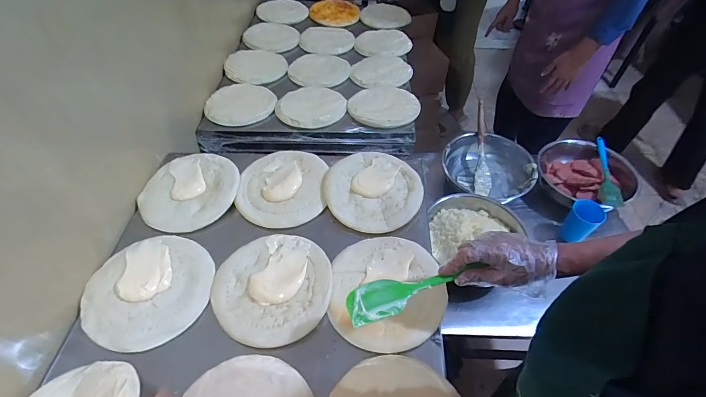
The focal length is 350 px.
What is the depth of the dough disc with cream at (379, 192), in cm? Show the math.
Edge pixels: (322, 192), (423, 192)
True span: about 21.2 cm
Apparent span = 423 - 322 = 101 px
Distance = focal length * true span / apparent span = 350 * 21.2 / 101 = 73.5 cm
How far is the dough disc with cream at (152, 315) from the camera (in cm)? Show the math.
Edge pixels: (82, 294), (210, 294)
True span: about 21.7 cm
Apparent span = 210 - 82 = 128 px
Distance = focal length * true span / apparent span = 350 * 21.7 / 128 = 59.3 cm
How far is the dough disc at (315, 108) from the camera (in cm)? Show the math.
Edge pixels: (275, 108), (346, 108)
True span: about 20.5 cm
Apparent span = 346 - 275 = 71 px
Distance = focal length * true span / apparent span = 350 * 20.5 / 71 = 101.1 cm
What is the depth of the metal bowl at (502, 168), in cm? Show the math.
Edge pixels: (442, 154), (538, 179)
True span: about 30.0 cm
Apparent span = sqrt((538 - 442)^2 + (179 - 154)^2) = 99 px
Distance = focal length * true span / apparent span = 350 * 30.0 / 99 = 106.1 cm
